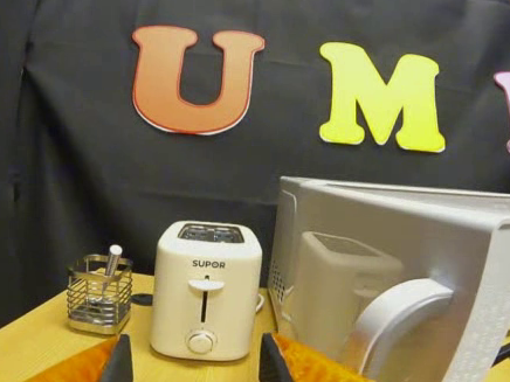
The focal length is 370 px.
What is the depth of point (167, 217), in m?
0.800
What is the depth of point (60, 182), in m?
0.794
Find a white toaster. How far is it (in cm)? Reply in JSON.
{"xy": [206, 294], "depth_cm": 37.8}
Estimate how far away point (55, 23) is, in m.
0.779
